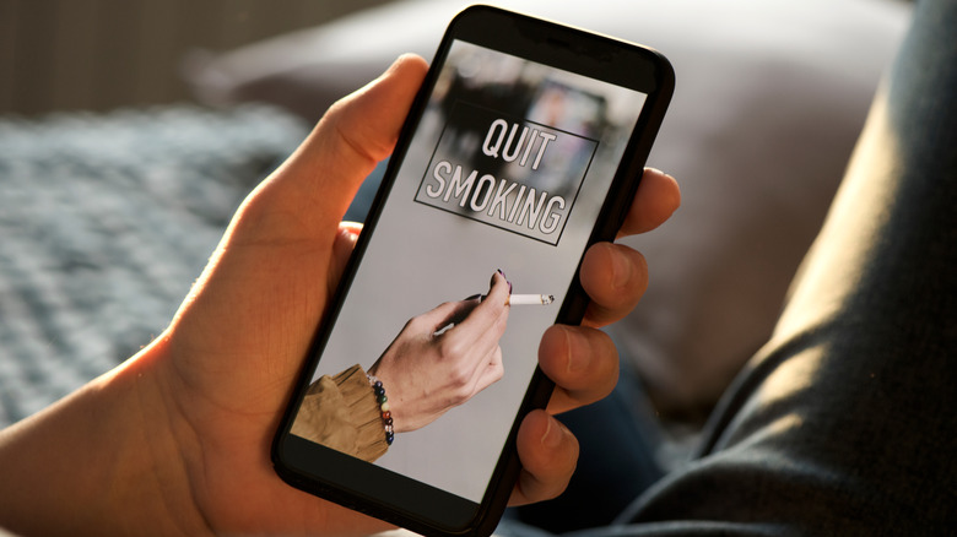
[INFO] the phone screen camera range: 38.4 cm
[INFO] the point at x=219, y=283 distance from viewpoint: 40.0 cm
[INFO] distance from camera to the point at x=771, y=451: 39.2 cm
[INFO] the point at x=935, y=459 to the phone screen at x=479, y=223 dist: 14.9 cm
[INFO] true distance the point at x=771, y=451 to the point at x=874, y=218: 8.9 cm
